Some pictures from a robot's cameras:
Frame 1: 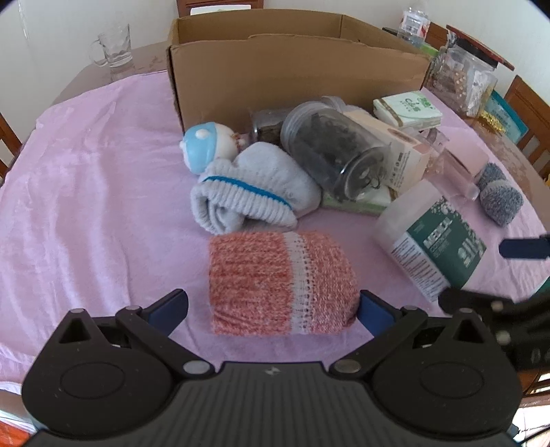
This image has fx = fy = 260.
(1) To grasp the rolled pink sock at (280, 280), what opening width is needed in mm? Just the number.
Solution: 80
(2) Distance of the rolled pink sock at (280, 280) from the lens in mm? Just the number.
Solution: 130
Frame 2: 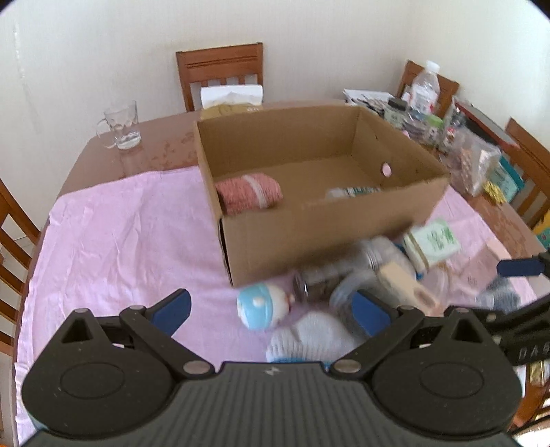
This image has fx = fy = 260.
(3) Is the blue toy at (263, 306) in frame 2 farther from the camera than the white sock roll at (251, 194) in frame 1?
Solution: Yes.
